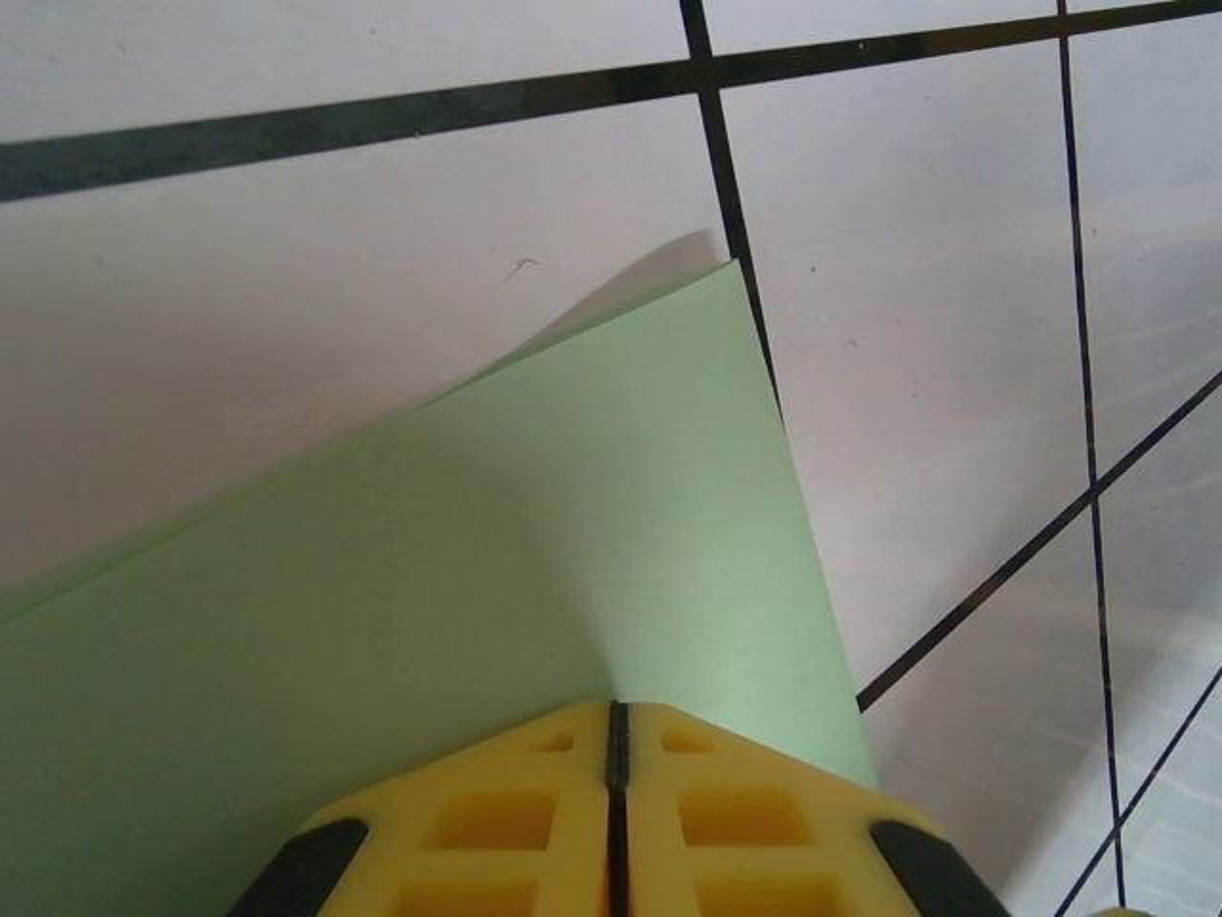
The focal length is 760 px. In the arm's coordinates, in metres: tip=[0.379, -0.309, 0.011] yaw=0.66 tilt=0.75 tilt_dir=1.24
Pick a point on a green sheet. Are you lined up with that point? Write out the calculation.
Green sheet: pixel (579, 526)
Spot straight below the gripper: (607, 731)
Offset right in the image ≈ -0.004 m
Offset up in the image ≈ 0.027 m
Image right, in the arm's axes = (cos(yaw), sin(yaw)) = (cos(0.66), sin(0.66)) = (0.790, 0.613)
Image up, in the arm's axes = (-sin(yaw), cos(yaw)) = (-0.613, 0.790)
Move = offset right × image right + offset up × image up = -0.004 × (0.790, 0.613) + 0.027 × (-0.613, 0.790) = (-0.020, 0.019) m
New position = tip + move = (0.379, -0.309) + (-0.020, 0.019) = (0.359, -0.290) m
Length of the move = √((-0.020)² + 0.019²) = 0.028 m
Lined up (within 0.02 m)? 0.028 ≥ 0.02, so no
